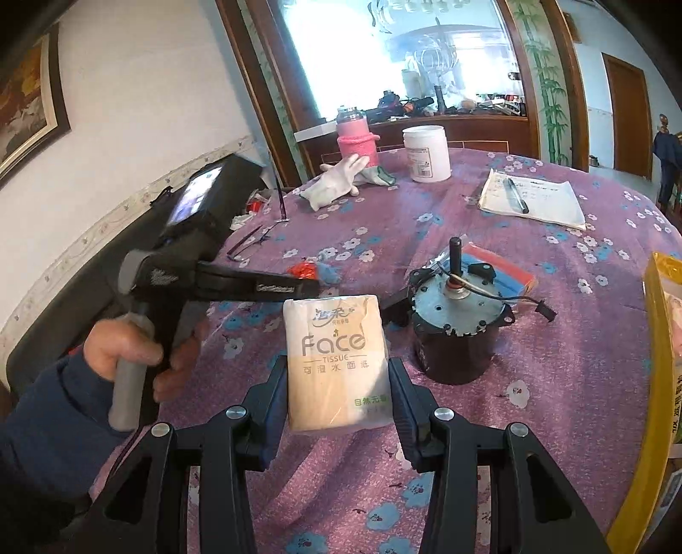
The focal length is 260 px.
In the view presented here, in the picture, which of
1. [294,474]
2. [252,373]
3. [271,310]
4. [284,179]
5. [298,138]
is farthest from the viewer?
[284,179]

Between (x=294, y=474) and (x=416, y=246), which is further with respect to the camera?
(x=416, y=246)

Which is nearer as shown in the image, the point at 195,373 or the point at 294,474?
the point at 294,474

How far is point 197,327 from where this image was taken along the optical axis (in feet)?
0.53

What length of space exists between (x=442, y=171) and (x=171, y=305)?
1.615 feet

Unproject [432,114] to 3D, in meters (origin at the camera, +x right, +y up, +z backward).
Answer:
(0.425, 0.800, -0.910)

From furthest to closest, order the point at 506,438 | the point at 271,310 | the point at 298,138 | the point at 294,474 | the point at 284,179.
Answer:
1. the point at 284,179
2. the point at 298,138
3. the point at 271,310
4. the point at 294,474
5. the point at 506,438

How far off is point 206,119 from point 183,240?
5.612 ft

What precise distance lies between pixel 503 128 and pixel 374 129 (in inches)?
23.55

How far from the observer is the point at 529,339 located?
158mm

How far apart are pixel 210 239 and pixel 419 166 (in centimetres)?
43.3

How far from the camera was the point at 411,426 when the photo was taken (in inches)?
2.91

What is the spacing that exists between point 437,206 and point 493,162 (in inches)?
10.01

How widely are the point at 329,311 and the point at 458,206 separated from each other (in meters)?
0.32

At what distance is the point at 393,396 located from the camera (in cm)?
10.1

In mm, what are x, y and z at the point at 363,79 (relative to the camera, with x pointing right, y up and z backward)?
(152, 1216, -1108)

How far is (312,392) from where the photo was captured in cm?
10.4

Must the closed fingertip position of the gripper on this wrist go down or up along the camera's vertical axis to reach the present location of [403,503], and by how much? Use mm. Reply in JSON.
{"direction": "down", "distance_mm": 79}

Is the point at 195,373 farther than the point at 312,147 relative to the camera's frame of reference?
No

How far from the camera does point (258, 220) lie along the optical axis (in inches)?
20.05

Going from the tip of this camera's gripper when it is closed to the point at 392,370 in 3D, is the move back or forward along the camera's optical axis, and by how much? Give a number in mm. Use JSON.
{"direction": "back", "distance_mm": 23}

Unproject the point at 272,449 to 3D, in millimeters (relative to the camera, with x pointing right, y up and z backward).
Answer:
(-21, -51, -74)

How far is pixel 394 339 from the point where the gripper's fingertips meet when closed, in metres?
0.08

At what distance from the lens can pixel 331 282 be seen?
0.907 ft

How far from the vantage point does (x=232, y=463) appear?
0.05 metres

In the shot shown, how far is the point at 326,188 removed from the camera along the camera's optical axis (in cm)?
46.3

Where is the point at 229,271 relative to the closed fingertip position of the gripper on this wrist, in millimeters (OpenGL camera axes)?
(-65, 50, -18)
